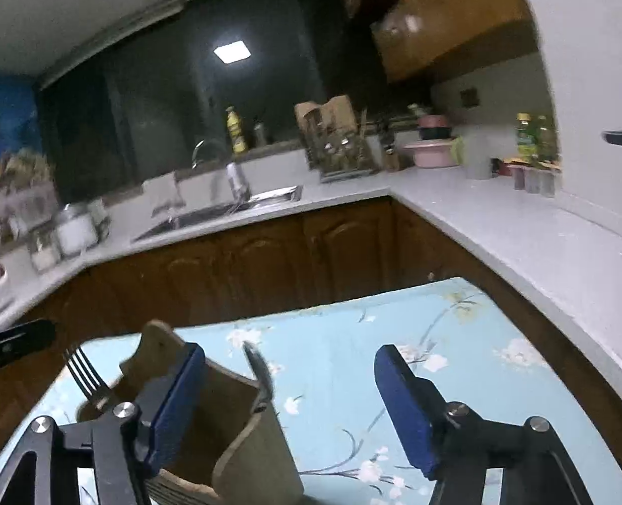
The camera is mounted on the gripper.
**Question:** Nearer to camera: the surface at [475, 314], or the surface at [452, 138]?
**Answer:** the surface at [475, 314]

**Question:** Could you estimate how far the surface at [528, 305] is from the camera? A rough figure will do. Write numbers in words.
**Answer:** thirty-six centimetres

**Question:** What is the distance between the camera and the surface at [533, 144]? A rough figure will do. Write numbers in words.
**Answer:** eighty centimetres

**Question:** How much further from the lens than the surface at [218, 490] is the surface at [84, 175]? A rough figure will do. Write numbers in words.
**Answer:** one hundred sixty-four centimetres

